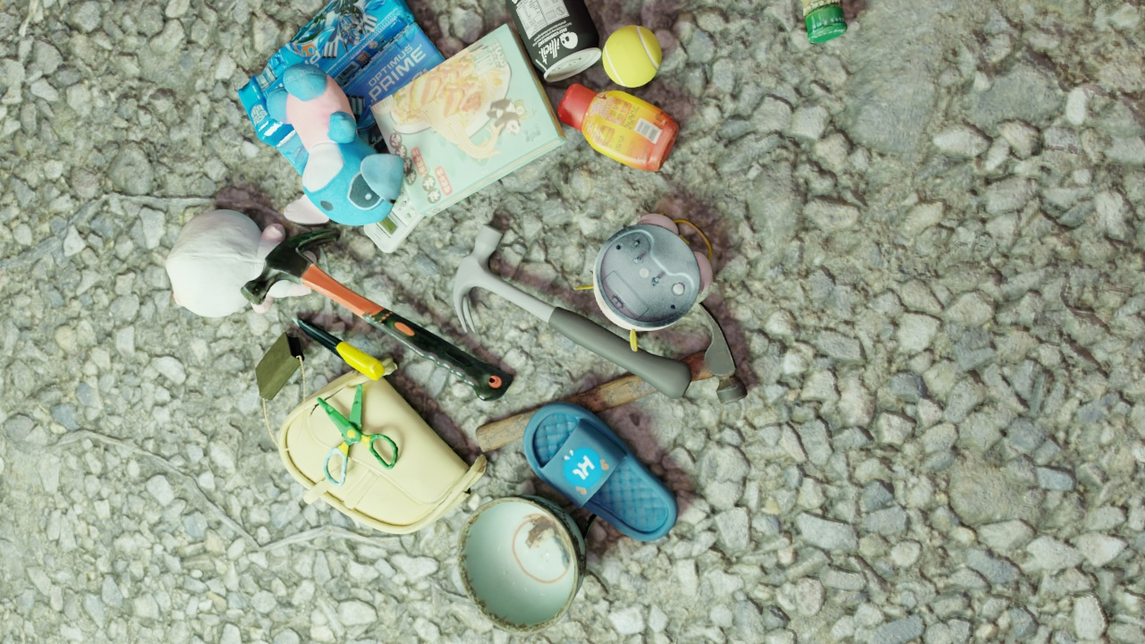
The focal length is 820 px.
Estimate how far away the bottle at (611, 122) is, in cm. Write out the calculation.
Opposite edges: (562, 99), (671, 150)
Physical span parallel to the image plane ≈ 13.6 cm
Span in the image = √((671 - 562)² + (150 - 99)²) = 120 px
Distance = focal length × physical span / span in the image = 820 × 13.6 / 120 = 92.9 cm
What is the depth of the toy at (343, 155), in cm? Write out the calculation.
Opposite edges: (310, 64), (310, 224)
Physical span parallel to the image plane ≈ 18.7 cm
Span in the image = 224 - 64 = 160 px
Distance = focal length × physical span / span in the image = 820 × 18.7 / 160 = 95.8 cm
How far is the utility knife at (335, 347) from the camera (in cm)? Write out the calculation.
Opposite edges: (295, 322), (386, 373)
Physical span parallel to the image plane ≈ 13.1 cm
Span in the image = √((386 - 295)² + (373 - 322)²) = 104 px
Distance = focal length × physical span / span in the image = 820 × 13.1 / 104 = 103.3 cm
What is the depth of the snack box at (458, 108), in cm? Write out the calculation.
Opposite edges: (388, 149), (534, 70)
Physical span parallel to the image plane ≈ 19.2 cm
Span in the image = √((534 - 388)² + (149 - 70)²) = 166 px
Distance = focal length × physical span / span in the image = 820 × 19.2 / 166 = 94.8 cm
